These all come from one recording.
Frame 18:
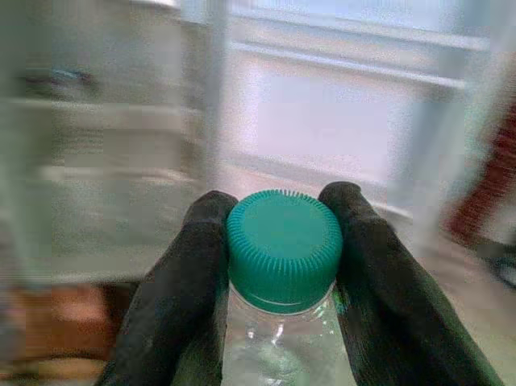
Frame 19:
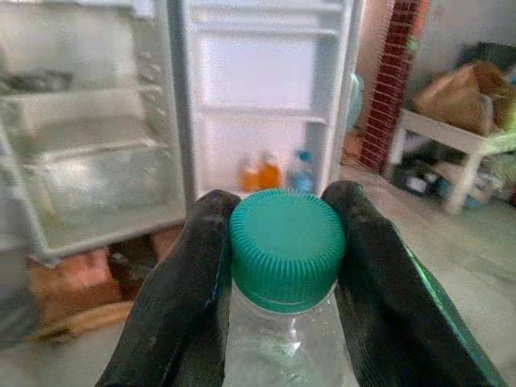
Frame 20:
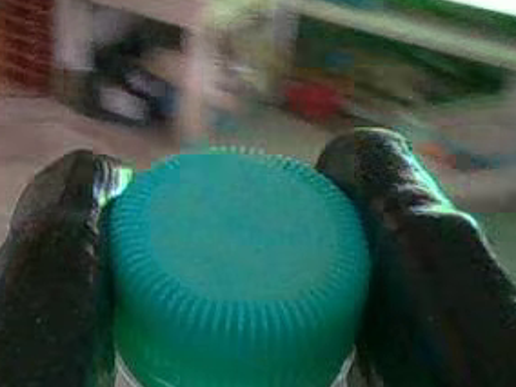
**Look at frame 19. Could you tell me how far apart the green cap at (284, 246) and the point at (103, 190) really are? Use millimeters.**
877 millimeters

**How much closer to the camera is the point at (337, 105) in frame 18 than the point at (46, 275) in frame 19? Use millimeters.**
398 millimeters

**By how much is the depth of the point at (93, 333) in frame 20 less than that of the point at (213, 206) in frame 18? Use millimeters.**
21 millimeters

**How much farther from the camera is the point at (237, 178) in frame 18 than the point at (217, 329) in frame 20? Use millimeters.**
545 millimeters

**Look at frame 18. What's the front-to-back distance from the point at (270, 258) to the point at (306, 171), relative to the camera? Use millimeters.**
510 millimeters

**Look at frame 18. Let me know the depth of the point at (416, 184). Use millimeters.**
509 millimeters

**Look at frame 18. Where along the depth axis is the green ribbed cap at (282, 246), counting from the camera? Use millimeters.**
75 millimeters

